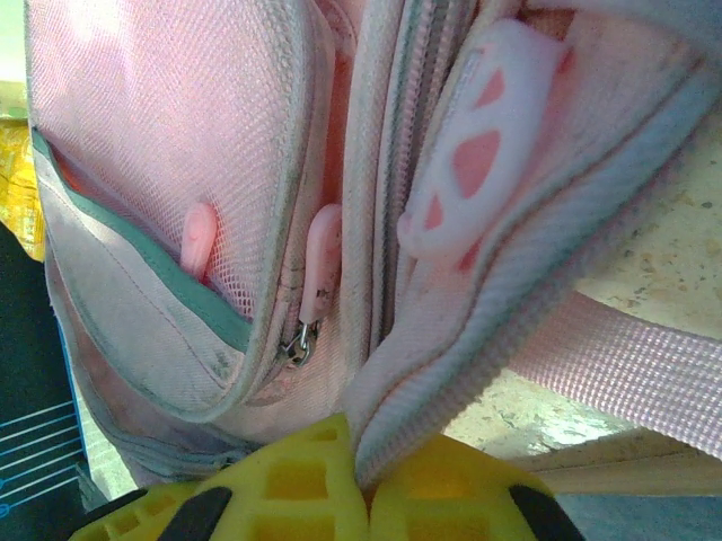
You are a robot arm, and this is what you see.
Question: In this photo, does the spot at pixel x=669, y=502 lie less than 0.047 meters from the point the shot was taken from? (yes/no)
Answer: no

Question: Find the real distance, not the image one, between the spot at pixel x=351, y=422 and the spot at pixel x=96, y=477. (in m) Just the number.
Answer: 0.609

Question: Taking 0.1 meters as the threshold, is the spot at pixel x=134, y=495 beyond it from the camera? (yes/no)
Answer: yes

Question: distance between the spot at pixel x=7, y=416 and the spot at pixel x=134, y=495? (in m) Just the number.
Answer: 0.529

Question: Pick the farther one: the spot at pixel x=533, y=428 or the spot at pixel x=7, y=416.
Answer: spot at pixel x=7, y=416

Question: Range to the spot at pixel x=602, y=426? (in m) Just the number.
Answer: 0.122

Question: Estimate the distance between the camera and the spot at pixel x=351, y=422. (in m) Just the number.
Answer: 0.077

Question: Let me know whether the spot at pixel x=96, y=477 is farther from the camera than 0.81 meters. (yes/no)
Answer: no

